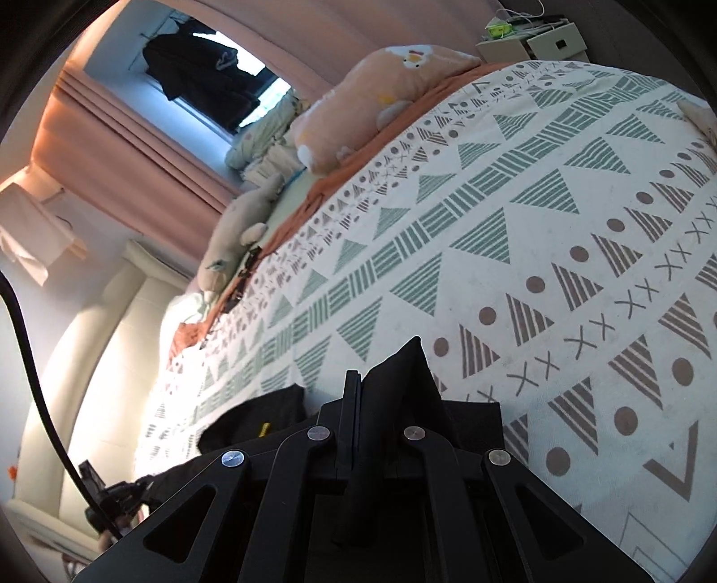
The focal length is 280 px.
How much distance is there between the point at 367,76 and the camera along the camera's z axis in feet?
1.992

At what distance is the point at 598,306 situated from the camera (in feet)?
0.437

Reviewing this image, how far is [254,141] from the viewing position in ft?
4.027

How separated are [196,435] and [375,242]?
594mm

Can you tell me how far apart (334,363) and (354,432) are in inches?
8.90

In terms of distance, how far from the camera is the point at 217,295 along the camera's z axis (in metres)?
1.053

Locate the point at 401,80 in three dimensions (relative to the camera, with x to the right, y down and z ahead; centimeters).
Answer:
(11.1, -65.1, 57.7)

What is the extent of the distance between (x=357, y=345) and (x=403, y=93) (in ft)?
2.354

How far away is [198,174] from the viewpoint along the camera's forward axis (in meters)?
1.105

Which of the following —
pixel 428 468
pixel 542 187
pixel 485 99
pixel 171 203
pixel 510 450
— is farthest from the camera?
pixel 171 203

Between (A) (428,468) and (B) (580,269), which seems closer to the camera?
(A) (428,468)

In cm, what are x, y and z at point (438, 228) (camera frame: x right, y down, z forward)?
(8.7, -9.6, 30.1)

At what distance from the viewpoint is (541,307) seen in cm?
16.8

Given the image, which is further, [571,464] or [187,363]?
[187,363]

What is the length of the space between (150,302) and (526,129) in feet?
5.609

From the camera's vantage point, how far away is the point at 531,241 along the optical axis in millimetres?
200

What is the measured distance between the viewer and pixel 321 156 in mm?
712
